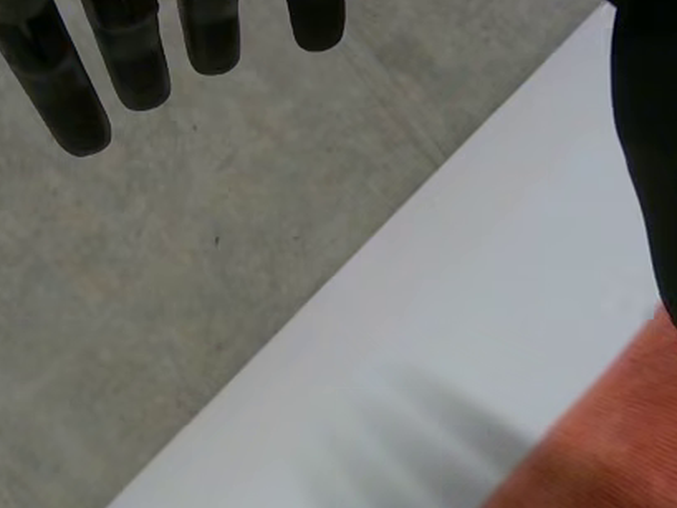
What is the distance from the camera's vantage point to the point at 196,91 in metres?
0.556

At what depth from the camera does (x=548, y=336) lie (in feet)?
1.039

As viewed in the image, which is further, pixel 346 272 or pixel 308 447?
pixel 346 272

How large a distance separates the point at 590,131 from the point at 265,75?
274 mm

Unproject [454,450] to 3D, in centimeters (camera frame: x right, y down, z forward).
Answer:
(5.4, 9.3, 30.0)

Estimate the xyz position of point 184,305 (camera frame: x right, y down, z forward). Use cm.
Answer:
(-13.6, 4.6, 57.3)

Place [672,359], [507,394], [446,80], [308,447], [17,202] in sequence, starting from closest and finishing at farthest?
[672,359] → [507,394] → [308,447] → [17,202] → [446,80]

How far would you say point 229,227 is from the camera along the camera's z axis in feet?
1.897

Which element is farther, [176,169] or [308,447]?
[176,169]

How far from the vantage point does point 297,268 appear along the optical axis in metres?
0.603

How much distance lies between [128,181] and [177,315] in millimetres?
122

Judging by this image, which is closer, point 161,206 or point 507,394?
point 507,394

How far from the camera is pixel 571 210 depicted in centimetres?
39.3

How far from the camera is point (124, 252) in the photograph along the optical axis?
0.552 m

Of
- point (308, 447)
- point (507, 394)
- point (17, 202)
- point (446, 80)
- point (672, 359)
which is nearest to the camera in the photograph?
point (672, 359)

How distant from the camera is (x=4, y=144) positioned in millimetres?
513

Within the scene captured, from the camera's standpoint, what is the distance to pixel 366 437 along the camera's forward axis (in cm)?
35.8

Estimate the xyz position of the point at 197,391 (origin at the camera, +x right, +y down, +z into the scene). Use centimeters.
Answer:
(-12.8, 12.6, 58.5)

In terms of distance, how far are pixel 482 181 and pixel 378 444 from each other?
0.865 ft

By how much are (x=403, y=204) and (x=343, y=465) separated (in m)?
0.327

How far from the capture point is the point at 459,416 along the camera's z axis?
12.48 inches

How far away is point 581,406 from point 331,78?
40.7cm

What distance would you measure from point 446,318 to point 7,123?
372mm
